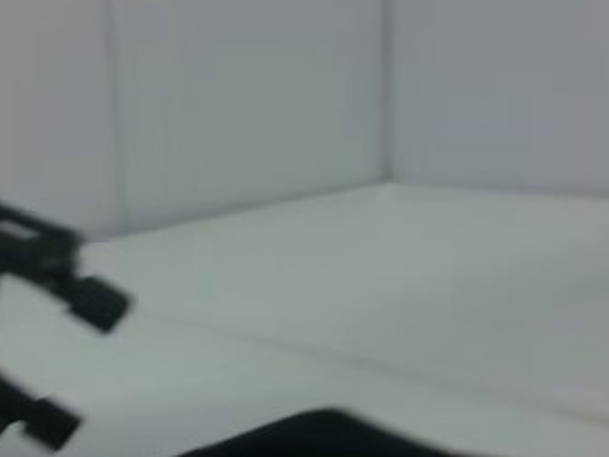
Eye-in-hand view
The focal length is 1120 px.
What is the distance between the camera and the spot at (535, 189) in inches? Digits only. 48.3
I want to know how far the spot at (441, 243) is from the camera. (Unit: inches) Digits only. 39.4
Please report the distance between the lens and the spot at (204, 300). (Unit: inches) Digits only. 31.5
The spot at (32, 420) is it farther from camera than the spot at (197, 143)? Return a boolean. False
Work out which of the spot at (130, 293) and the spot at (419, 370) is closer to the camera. spot at (419, 370)
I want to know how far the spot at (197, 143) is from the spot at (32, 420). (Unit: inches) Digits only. 27.1
